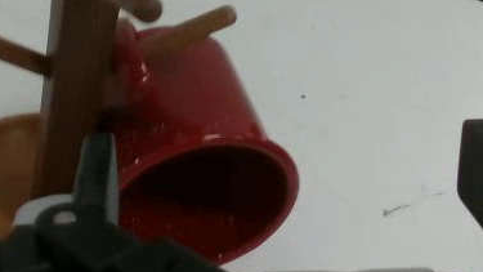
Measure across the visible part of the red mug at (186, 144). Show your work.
True span ≈ 8.3 cm
Edges: (112, 132), (292, 161)
Span in the image = √((292 - 112)² + (161 - 132)²) = 182 px
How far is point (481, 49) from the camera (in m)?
0.628
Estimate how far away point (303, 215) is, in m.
0.478
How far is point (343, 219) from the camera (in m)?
0.483
